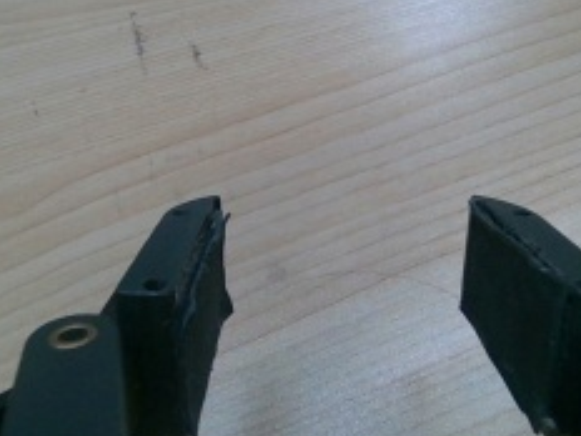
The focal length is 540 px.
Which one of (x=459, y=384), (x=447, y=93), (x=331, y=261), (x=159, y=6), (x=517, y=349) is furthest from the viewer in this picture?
(x=159, y=6)

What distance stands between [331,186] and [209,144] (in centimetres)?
4.5

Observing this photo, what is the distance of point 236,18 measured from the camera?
0.722 ft

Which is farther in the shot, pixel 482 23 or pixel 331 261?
pixel 482 23

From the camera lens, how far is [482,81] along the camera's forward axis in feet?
0.625

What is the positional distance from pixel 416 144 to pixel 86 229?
109 millimetres

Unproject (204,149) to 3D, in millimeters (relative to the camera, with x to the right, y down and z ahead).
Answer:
(-29, -23, 183)

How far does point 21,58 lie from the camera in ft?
0.709

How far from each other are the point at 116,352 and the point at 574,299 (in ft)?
0.194

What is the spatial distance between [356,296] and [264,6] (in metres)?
0.135

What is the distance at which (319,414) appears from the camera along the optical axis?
13.3 cm

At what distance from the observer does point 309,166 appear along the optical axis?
0.175 m

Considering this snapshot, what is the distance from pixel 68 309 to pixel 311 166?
85 mm

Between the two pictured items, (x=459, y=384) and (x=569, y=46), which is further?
(x=569, y=46)

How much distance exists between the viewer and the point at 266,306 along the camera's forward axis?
0.150 m

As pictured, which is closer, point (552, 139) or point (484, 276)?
point (484, 276)

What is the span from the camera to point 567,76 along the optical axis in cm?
18.9

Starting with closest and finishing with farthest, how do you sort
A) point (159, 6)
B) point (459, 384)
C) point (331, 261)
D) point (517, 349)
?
point (517, 349) → point (459, 384) → point (331, 261) → point (159, 6)

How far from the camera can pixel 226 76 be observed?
0.202m

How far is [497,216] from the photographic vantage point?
0.305 ft

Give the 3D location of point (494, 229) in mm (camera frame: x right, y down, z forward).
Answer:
(34, 2, 92)

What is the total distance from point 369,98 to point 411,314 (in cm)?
8.1

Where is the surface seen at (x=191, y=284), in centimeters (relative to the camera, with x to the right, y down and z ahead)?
(-1.5, 1.0, 8.1)
